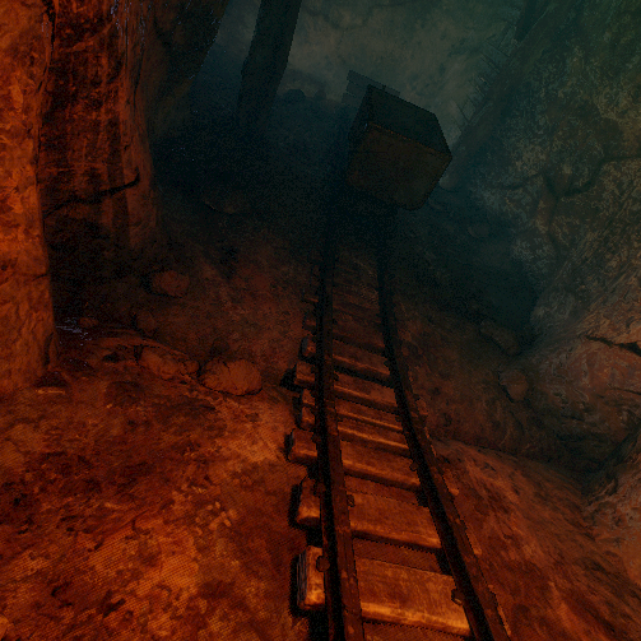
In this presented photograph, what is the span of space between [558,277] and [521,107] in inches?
155

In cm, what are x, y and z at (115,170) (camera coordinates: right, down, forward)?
(-147, -108, 286)

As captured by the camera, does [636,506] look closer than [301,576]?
No

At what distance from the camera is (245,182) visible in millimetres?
5160

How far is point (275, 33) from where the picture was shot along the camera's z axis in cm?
546

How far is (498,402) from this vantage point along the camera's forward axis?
4205 millimetres

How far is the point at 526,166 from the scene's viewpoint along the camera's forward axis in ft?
23.3

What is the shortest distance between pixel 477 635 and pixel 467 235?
6140 mm

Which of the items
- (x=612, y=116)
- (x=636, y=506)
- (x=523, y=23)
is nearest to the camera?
(x=636, y=506)

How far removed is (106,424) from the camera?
2305 millimetres

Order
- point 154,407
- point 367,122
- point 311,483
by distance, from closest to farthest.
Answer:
point 311,483 < point 154,407 < point 367,122

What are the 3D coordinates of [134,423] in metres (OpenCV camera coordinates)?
(-1.06, 0.58, 2.39)

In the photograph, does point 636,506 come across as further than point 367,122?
No

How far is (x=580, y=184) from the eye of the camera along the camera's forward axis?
18.0 feet

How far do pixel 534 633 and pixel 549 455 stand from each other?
221 cm

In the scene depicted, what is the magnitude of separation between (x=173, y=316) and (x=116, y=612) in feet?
7.02

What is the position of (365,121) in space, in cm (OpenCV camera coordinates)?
(52, -231, 456)

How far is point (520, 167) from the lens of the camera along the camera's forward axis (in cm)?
727

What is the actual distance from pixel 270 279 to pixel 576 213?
4498mm

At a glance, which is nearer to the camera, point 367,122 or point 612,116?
point 367,122

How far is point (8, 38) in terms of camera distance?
1711 millimetres

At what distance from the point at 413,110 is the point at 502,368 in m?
3.60

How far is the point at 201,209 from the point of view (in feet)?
15.3
